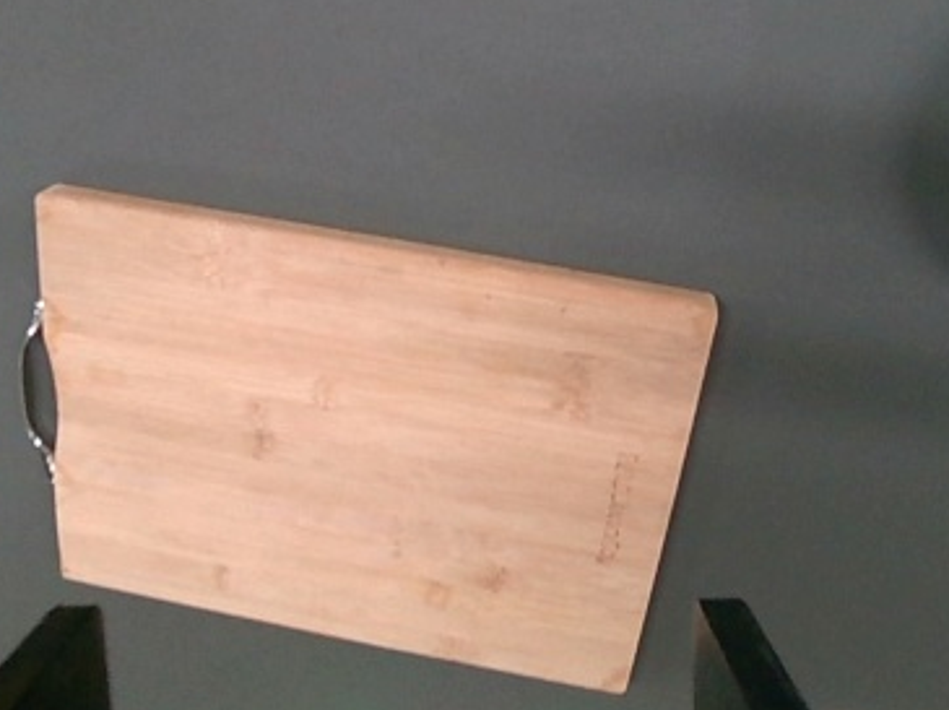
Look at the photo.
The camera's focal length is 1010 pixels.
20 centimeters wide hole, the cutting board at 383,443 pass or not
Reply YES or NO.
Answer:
NO
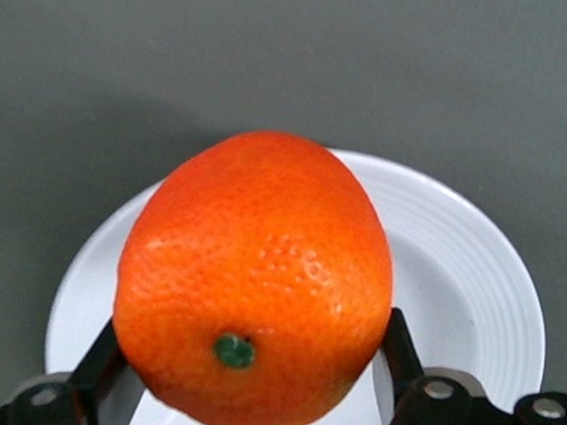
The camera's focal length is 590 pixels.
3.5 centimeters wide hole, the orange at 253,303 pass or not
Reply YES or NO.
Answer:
NO
